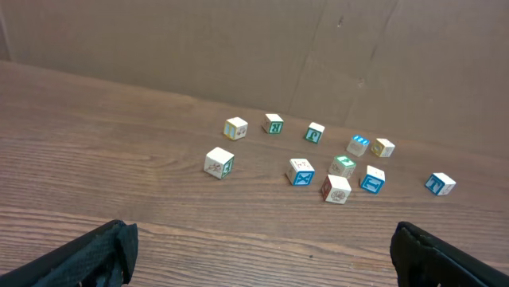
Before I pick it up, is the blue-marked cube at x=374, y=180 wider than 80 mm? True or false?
False
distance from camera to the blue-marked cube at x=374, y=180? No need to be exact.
The camera is 0.42 m from the blue-marked cube at x=374, y=180.
